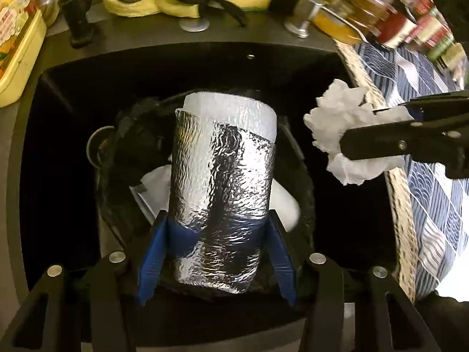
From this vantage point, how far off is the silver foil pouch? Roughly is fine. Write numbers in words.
Nine centimetres.

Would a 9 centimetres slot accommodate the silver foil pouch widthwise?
Yep.

